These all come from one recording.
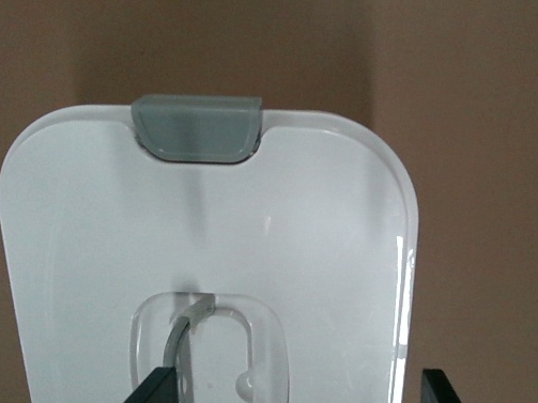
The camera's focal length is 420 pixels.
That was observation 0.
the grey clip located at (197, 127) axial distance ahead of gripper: 5.1 centimeters.
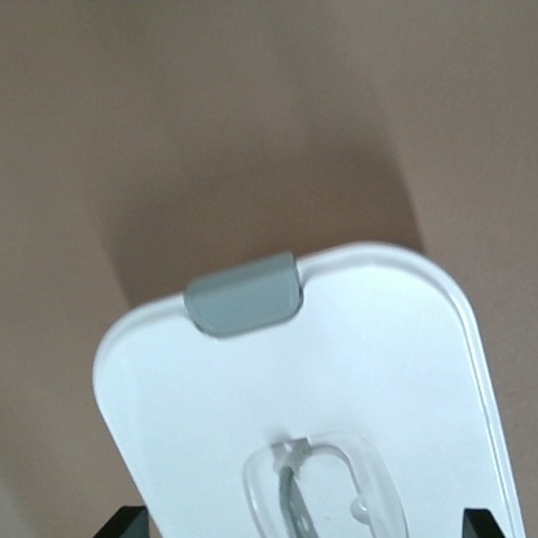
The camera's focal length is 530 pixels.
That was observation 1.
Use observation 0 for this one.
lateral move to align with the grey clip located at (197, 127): Left by 5.3 centimeters.
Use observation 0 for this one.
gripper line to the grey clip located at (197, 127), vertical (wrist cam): Up by 11.2 centimeters.
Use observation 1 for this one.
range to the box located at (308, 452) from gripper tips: 16.8 centimeters.
